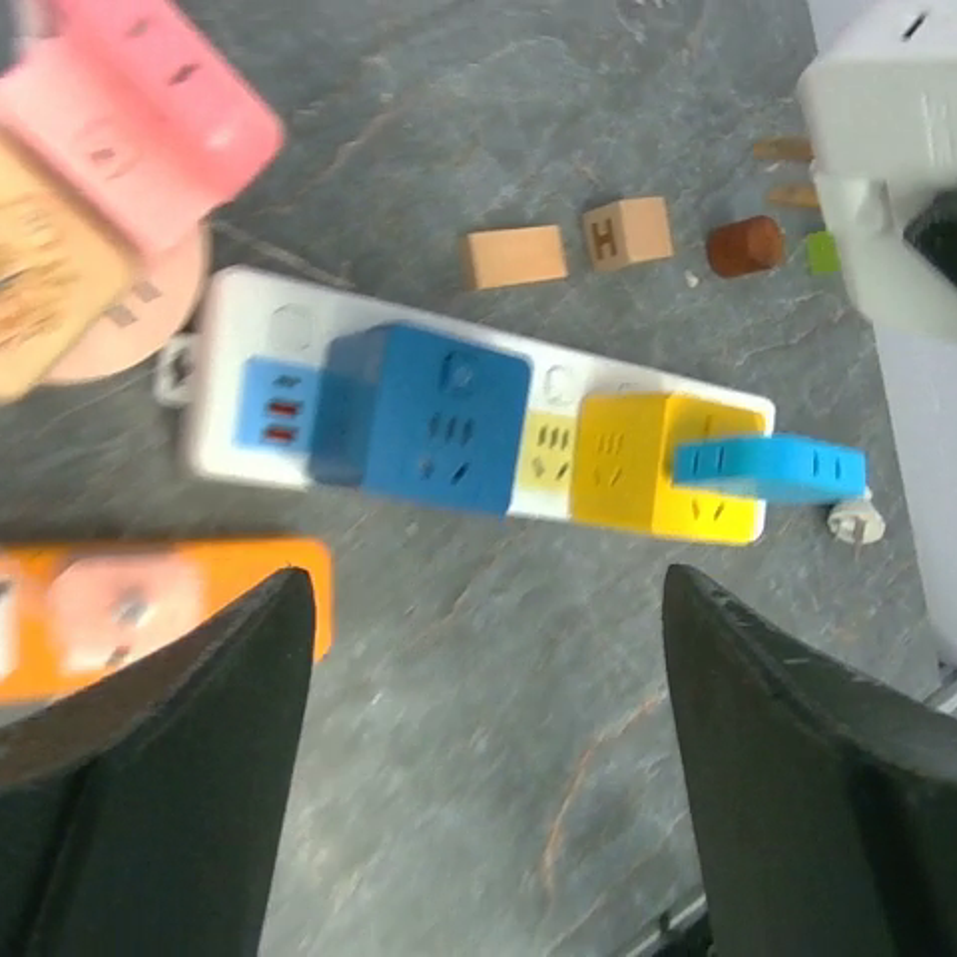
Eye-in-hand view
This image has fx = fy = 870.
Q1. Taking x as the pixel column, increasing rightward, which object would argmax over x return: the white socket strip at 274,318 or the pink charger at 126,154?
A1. the white socket strip

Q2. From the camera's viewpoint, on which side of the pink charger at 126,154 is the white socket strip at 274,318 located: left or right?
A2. right

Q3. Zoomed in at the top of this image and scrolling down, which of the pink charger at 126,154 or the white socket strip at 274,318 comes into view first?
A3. the pink charger

